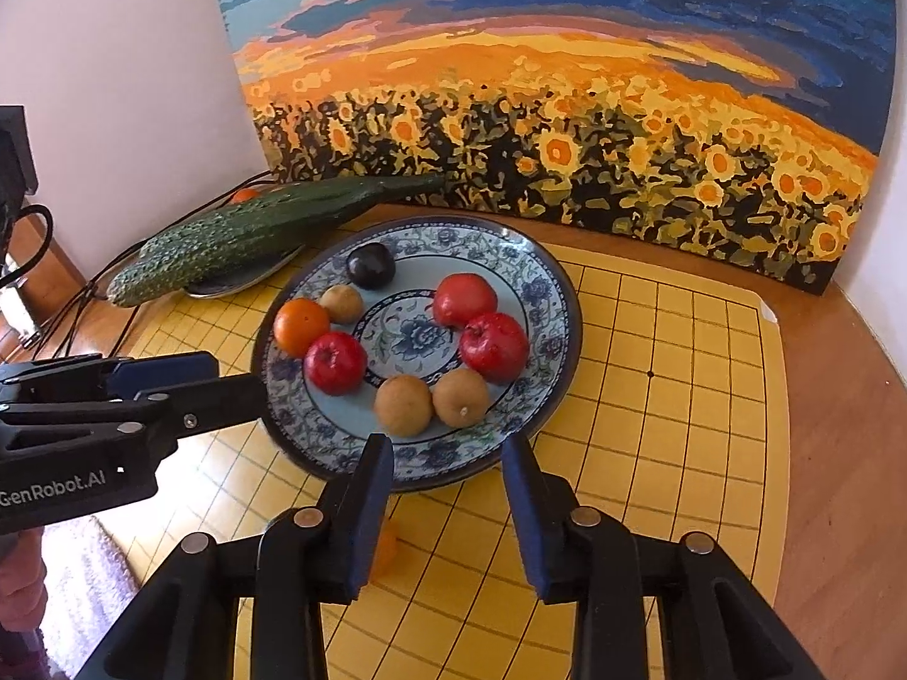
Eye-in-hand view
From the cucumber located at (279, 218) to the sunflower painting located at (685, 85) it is 26 cm.
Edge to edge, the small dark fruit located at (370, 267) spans 3 cm.
